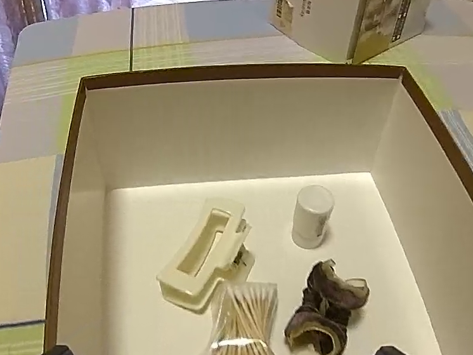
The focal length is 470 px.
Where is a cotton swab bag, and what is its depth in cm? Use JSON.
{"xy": [241, 340], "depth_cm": 29.6}
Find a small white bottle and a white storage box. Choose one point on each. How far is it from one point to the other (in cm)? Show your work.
Small white bottle: pixel (314, 216), depth ≈ 33.5 cm
White storage box: pixel (393, 137), depth ≈ 36.4 cm
Difference in the image plane ≈ 9.9 cm
Depth difference = 36.4 - 33.5 = 2.9 cm
Straight-line distance = √(difference in the image plane² + depth difference²) = √(9.9² + 2.9²) = 10.3 cm
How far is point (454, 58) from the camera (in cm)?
56.3
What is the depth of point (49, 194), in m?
0.394
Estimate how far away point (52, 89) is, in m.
0.485
